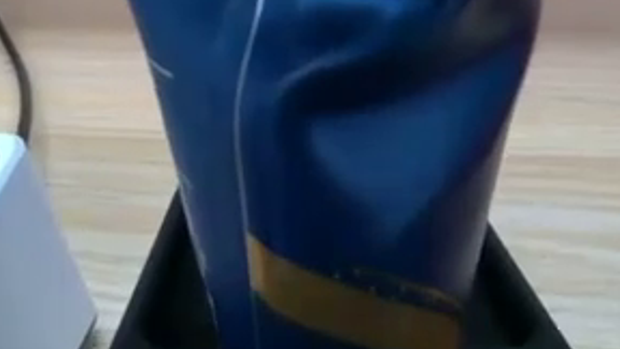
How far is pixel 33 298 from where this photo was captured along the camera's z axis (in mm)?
169

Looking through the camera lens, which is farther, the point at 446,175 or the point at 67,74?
the point at 67,74

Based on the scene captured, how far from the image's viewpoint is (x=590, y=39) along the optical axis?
1.012 feet

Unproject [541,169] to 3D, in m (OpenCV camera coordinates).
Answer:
(0.079, -0.002, 0.247)

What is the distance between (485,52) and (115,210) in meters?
0.215

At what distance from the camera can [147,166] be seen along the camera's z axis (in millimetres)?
269

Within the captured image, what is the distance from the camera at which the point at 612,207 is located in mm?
229

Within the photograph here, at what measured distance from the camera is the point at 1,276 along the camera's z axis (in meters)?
0.155

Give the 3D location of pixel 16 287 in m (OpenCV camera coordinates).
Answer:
(-0.070, 0.027, 0.161)

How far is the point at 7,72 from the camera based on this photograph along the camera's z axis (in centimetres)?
33.5

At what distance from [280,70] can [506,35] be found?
0.056 feet

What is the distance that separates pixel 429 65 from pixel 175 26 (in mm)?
19

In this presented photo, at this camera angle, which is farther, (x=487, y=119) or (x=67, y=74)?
(x=67, y=74)

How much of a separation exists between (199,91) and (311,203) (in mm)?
12

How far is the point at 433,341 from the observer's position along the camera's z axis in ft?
0.218

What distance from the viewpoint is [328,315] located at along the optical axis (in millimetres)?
62

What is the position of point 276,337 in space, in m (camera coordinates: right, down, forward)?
(-0.003, 0.015, 0.064)

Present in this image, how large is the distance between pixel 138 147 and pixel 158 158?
1.3 cm

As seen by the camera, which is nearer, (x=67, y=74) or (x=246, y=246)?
(x=246, y=246)

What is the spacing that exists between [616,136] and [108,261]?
0.183 m

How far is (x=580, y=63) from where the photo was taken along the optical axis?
0.295m
